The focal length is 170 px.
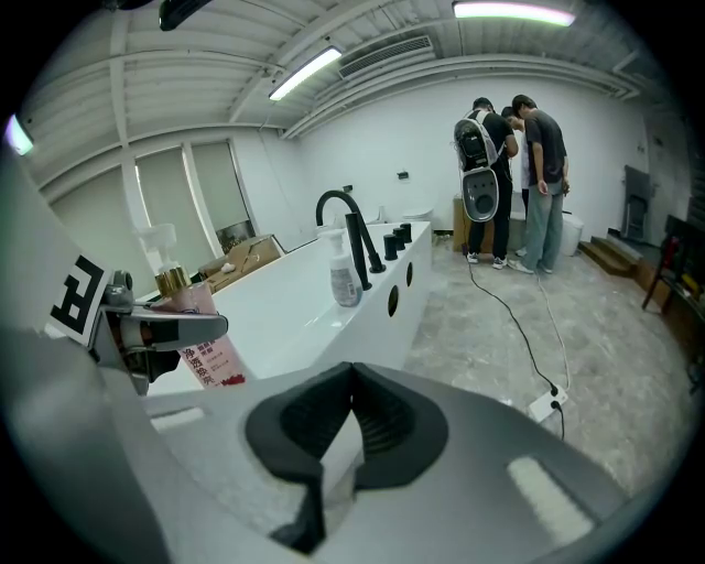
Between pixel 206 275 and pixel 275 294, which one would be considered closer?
pixel 275 294

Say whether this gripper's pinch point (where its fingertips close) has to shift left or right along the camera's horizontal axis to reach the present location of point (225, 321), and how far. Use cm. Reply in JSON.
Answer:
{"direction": "left", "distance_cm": 12.9}

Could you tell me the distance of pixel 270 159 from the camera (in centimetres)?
270.3

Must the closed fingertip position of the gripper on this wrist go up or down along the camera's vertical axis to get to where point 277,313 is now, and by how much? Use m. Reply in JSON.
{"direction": "down", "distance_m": 0.125}

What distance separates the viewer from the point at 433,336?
3.007ft

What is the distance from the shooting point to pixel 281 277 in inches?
36.26

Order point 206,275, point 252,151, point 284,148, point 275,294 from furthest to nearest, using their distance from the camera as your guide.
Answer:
point 284,148, point 252,151, point 206,275, point 275,294

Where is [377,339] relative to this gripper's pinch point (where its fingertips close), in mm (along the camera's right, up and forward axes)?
(71, -116, 353)

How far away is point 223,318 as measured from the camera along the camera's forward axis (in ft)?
0.48

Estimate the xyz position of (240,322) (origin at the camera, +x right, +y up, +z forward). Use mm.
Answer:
(-545, -198, 694)

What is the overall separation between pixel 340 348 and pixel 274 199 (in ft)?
11.70

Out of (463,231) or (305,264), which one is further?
(463,231)

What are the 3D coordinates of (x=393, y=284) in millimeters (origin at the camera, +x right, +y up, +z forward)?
(125, -13, 527)

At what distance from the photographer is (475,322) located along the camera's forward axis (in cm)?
92.1

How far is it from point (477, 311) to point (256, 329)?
1.37 m

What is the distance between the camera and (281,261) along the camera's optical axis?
3.098ft

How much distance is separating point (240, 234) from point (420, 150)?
11.328ft

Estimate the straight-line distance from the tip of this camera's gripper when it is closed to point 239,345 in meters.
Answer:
0.82

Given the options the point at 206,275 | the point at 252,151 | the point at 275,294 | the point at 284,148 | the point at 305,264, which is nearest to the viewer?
the point at 275,294

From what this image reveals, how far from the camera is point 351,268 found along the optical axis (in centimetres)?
33.6

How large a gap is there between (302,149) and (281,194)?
1.26 meters

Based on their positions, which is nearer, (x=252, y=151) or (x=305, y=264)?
(x=305, y=264)

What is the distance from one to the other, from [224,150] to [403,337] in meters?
3.90

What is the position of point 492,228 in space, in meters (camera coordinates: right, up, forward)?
(1.623, 0.615, 1.582)

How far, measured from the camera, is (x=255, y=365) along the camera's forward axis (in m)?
0.69

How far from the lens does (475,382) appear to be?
606 mm

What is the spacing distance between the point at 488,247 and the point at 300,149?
13.661ft
